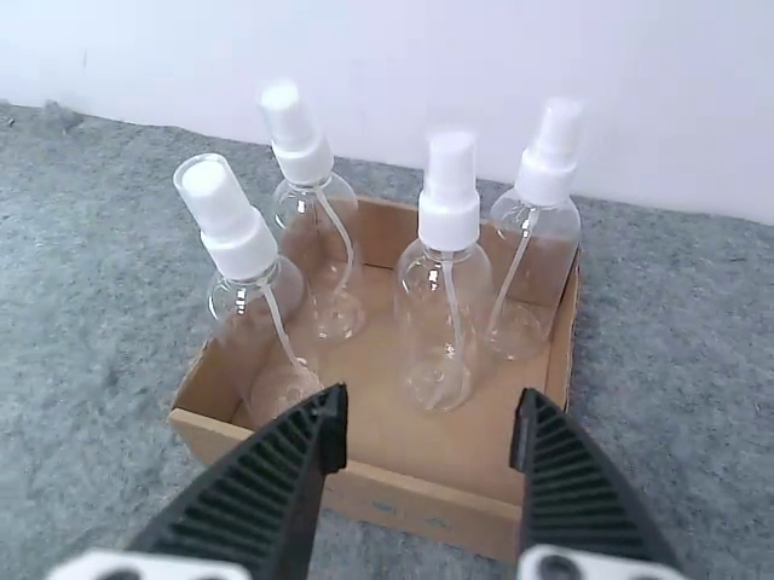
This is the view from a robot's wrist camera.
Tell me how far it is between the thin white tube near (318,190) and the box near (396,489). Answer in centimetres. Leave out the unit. 13.3
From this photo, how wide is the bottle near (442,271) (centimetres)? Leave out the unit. 4.0
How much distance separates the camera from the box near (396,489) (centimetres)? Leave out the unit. 20.4
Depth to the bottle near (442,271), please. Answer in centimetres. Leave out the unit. 22.1
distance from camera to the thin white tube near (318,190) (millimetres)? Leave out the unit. 247
